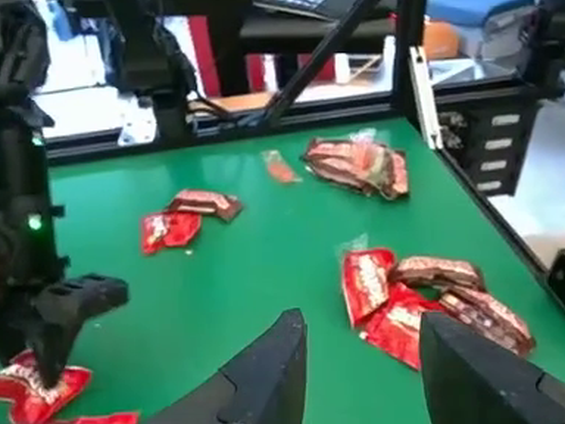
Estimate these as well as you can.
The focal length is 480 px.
Putting the red shiny candy packet at (367,264) and the brown peanut-bar wrapper at (203,202) in a lunchbox without changing their sideways order in the image, on which side does the brown peanut-bar wrapper at (203,202) end up: right or left? Answer in JSON.
Answer:
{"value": "left"}
Sweeping your eyes across the image from left to right, which do you reach first, the brown peanut-bar wrapper at (203,202) or the red shiny candy packet at (367,264)? Answer in JSON.
Answer:
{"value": "the brown peanut-bar wrapper"}
